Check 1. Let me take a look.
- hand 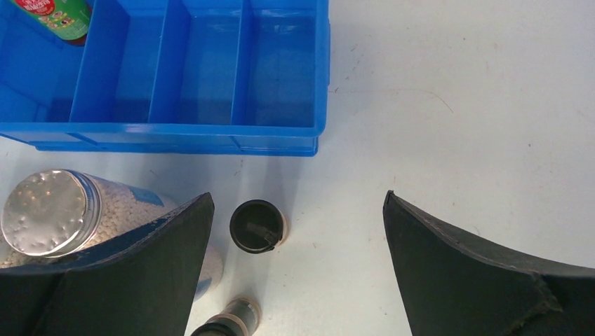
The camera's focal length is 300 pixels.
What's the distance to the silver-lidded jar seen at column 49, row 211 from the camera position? Relative to the camera, the silver-lidded jar seen at column 49, row 211 sits at a depth of 19.3 cm.
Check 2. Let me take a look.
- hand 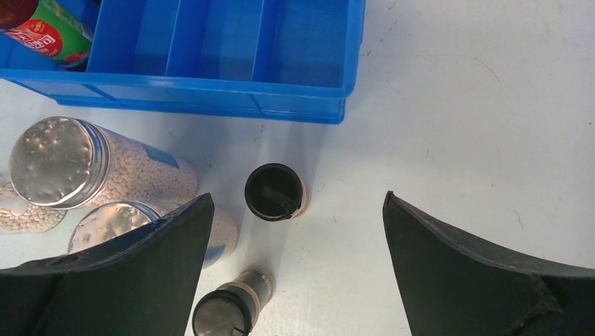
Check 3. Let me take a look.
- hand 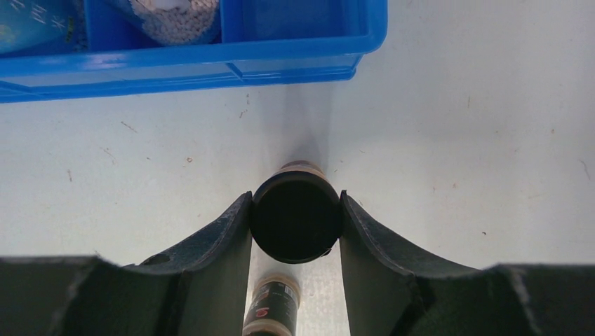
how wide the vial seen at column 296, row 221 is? A grasp on the vial seen at column 296, row 221 requires a jaw opening of about 4.0 cm.
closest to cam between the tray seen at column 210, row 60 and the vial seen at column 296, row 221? Comparing the tray seen at column 210, row 60 and the vial seen at column 296, row 221, the smaller distance from the camera belongs to the vial.
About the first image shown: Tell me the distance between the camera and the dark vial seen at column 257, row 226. The camera is separated from the dark vial seen at column 257, row 226 by 23.0 cm.
